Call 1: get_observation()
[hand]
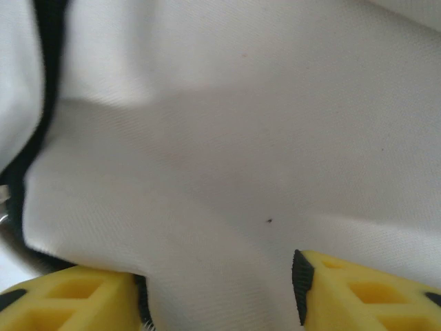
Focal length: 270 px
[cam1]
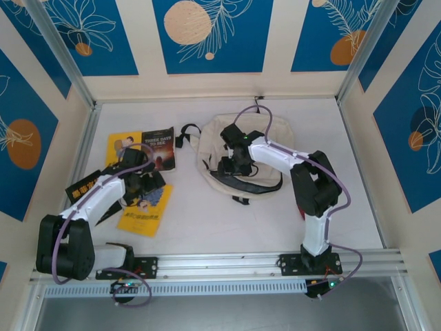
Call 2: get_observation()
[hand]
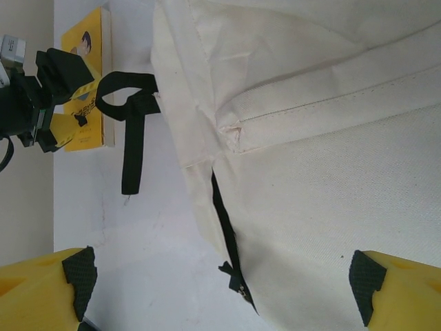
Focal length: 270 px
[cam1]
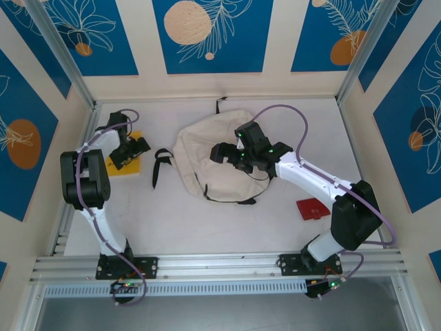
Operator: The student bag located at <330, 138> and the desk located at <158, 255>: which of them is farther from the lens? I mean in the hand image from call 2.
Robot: The desk
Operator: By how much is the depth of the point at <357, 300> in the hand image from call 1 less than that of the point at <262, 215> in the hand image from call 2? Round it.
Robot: 16 centimeters
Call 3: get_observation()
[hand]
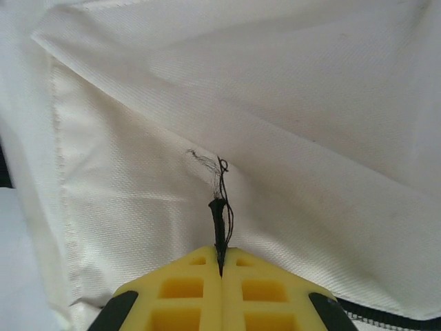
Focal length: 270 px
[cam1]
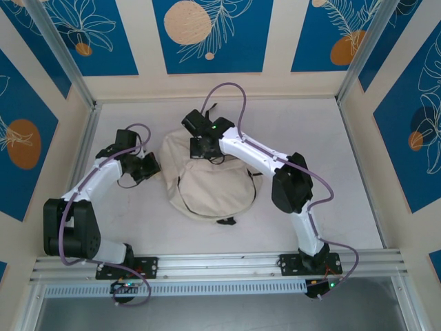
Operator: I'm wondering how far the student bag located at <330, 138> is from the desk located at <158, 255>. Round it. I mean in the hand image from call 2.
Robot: 27 centimeters
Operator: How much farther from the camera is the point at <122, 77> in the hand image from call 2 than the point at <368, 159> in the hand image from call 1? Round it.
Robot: 19 centimeters
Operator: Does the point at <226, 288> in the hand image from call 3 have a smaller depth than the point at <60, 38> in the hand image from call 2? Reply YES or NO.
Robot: YES
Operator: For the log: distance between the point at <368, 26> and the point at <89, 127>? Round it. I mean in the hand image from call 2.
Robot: 39 centimeters
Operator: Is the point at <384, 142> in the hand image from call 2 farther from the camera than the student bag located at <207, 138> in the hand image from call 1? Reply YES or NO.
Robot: YES
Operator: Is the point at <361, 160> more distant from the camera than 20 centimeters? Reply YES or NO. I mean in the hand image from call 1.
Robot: NO
